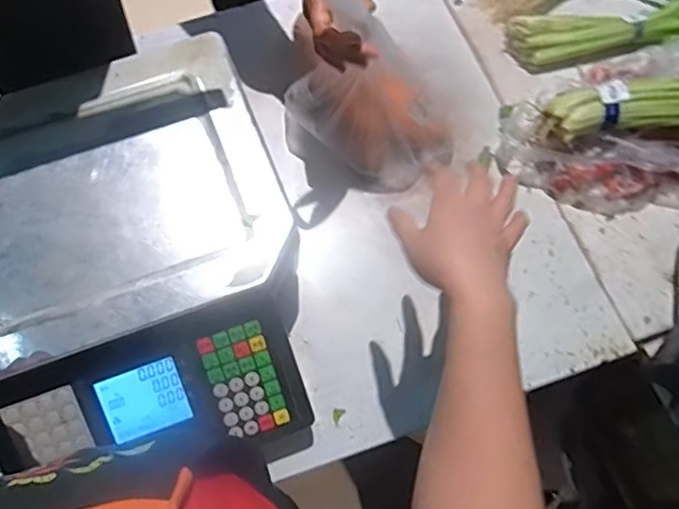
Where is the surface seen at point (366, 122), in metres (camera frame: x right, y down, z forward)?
(0.029, -0.157, 0.722)

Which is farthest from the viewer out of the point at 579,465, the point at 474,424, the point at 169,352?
the point at 579,465

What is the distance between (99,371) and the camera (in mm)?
551

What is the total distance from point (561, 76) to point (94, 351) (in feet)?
2.282

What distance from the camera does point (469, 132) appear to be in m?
0.809

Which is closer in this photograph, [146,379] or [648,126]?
[146,379]

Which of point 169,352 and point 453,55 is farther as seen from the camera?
point 453,55

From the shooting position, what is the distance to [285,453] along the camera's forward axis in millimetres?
659

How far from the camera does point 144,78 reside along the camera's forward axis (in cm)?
61.5

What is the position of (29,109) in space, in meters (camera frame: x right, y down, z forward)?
(-0.321, -0.151, 0.583)

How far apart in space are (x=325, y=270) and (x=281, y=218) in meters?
0.173

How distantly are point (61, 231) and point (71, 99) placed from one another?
0.147m

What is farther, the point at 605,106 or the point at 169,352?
the point at 605,106

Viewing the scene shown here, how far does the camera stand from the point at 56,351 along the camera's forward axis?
0.517m

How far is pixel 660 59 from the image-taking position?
81.4cm

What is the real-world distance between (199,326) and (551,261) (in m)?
0.444

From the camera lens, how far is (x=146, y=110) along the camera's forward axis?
0.605 metres

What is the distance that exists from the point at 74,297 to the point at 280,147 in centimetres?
35.1

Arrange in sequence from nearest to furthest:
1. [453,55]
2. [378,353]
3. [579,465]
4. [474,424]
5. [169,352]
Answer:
[474,424]
[169,352]
[378,353]
[453,55]
[579,465]

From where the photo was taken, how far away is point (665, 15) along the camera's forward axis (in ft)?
2.830

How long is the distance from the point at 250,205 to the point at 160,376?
7.62 inches

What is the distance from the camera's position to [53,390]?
21.39 inches

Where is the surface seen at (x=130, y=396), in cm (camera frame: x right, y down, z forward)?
(-20.9, 14.2, 57.1)
